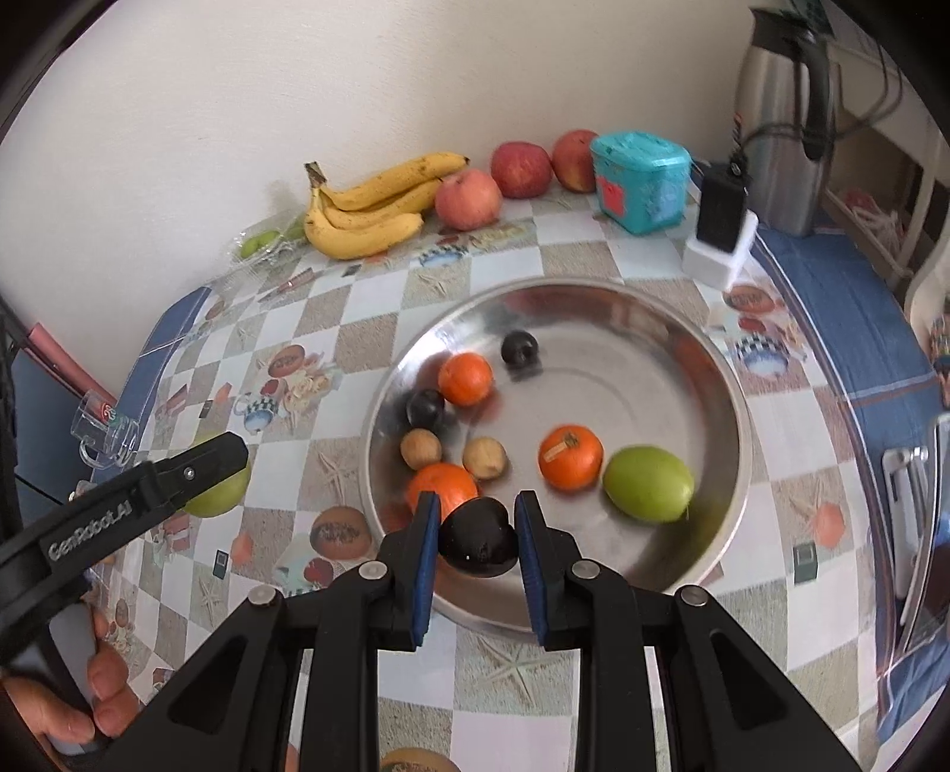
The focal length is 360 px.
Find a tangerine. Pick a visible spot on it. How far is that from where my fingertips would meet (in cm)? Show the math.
Where the fingertips would meet: at (476, 508), depth ≈ 12.9 cm
Tangerine: at (572, 451), depth ≈ 18.7 cm
Ahead = object depth - fingertip depth = 18.7 - 12.9 = 5.8 cm
Right of the fingertips ≈ 5.1 cm
Down from the fingertips ≈ -1.4 cm
Distance = sqrt(ahead^2 + right^2 + down^2) = sqrt(5.8^2 + 5.1^2 + (-1.4)^2) = 7.8 cm
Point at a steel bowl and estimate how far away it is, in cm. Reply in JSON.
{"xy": [624, 368], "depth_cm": 23.7}
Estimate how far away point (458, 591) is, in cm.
17.6
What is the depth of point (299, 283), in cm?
41.8
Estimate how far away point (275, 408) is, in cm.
31.6
